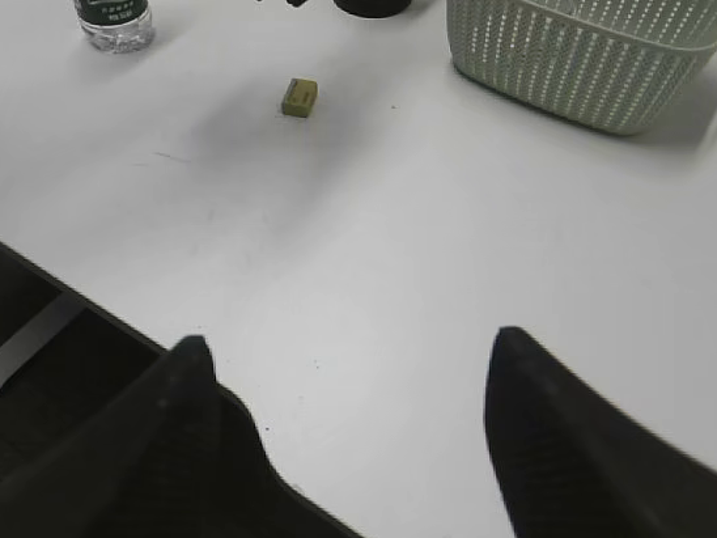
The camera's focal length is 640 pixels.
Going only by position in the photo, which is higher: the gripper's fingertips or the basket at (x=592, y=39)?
The basket at (x=592, y=39).

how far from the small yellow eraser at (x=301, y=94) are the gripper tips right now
413 mm.

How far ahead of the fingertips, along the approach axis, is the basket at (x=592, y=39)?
358 mm.

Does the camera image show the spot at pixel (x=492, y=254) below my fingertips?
No.

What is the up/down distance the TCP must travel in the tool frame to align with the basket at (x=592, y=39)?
Up: 20 mm.

